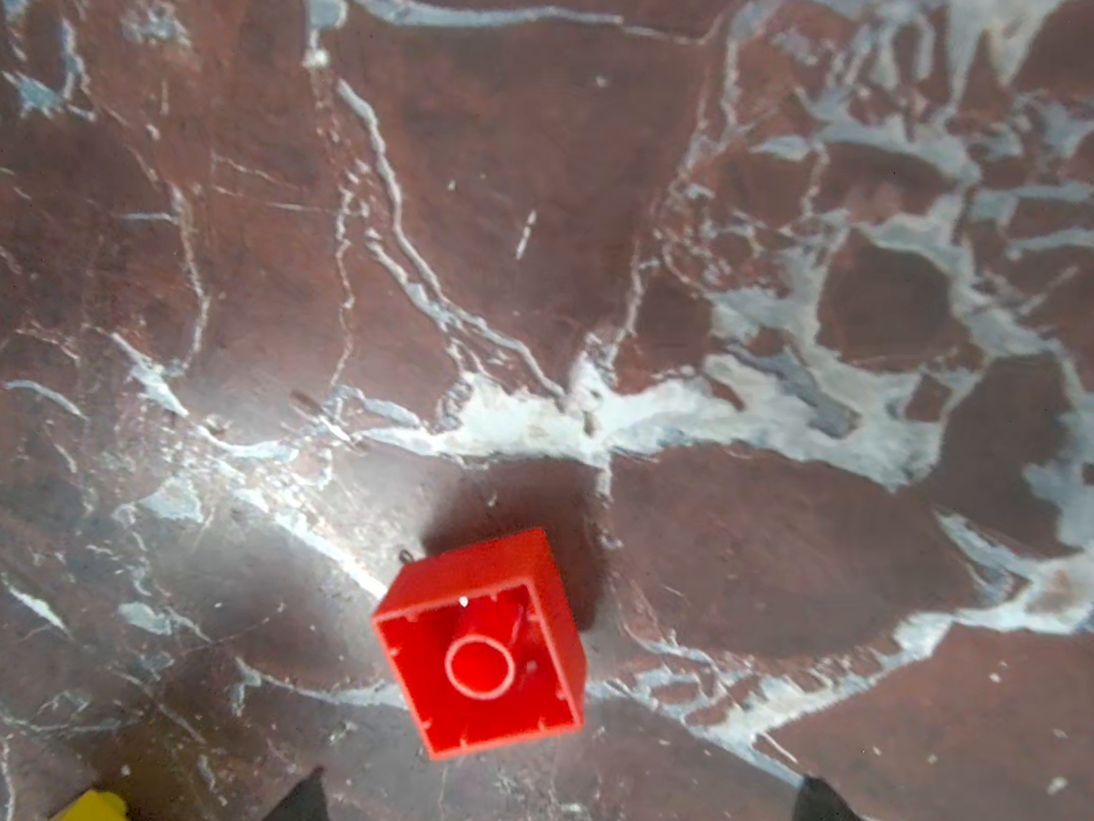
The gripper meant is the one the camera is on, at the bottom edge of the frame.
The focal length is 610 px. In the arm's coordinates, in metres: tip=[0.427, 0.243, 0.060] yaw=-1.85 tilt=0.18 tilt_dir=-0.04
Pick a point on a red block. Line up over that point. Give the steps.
Red block: pixel (476, 630)
Going straight down, the gripper lands at: (566, 709)
Offset right in the picture ≈ -0.017 m
Offset up in the picture ≈ 0.015 m
Picture right, in the arm's axes = (cos(yaw), sin(yaw)) = (cos(-1.85), sin(-1.85)) = (-0.276, -0.961)
Picture up, in the arm's axes = (-sin(yaw), cos(yaw)) = (0.961, -0.276)
Move = offset right * picture right + offset up * picture up = -0.017 * (-0.276, -0.961) + 0.015 * (0.961, -0.276) = (0.019, 0.012) m
Goal = tip + move = (0.427, 0.243) + (0.019, 0.012) = (0.446, 0.255) m
Distance to move = sqrt(0.019^2 + 0.012^2) = 0.022 m
Lined up to begin with (within 0.02 m)? 0.022 >= 0.02, so no
